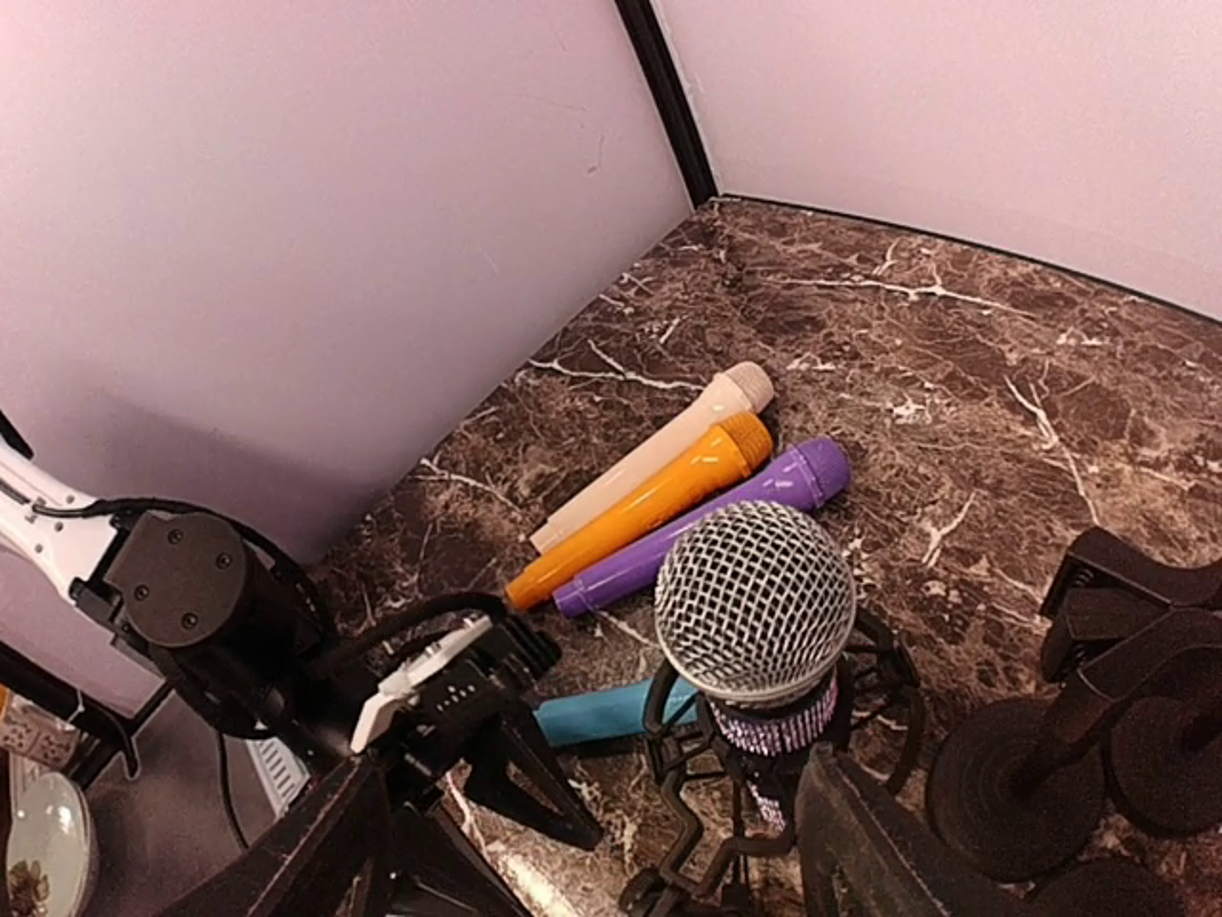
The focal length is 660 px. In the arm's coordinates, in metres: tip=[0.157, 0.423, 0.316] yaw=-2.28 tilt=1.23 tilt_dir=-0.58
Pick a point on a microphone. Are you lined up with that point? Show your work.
Microphone: pixel (739, 390)
Where the gripper would land if lowered straight down: (784, 900)
Error right in the image ≈ 0.028 m, after correcting for the viewing angle (in raw pixels, the point is left of the landing spot)
Error up in the image ≈ 0.363 m
Image right, in the arm's axes = (cos(yaw), sin(yaw)) = (cos(-2.28), sin(-2.28)) = (-0.651, -0.759)
Image up, in the arm's axes = (-sin(yaw), cos(yaw)) = (0.759, -0.651)
Move = error right × image right + error up × image up = 0.028 × (-0.651, -0.759) + 0.363 × (0.759, -0.651) = (0.257, -0.258) m
Target = tip + move = (0.157, 0.423) + (0.257, -0.258) = (0.414, 0.165) m
Distance to move = √(0.257² + (-0.258)²) = 0.364 m
Lined up (within 0.02 m)? 0.364 ≥ 0.02, so no
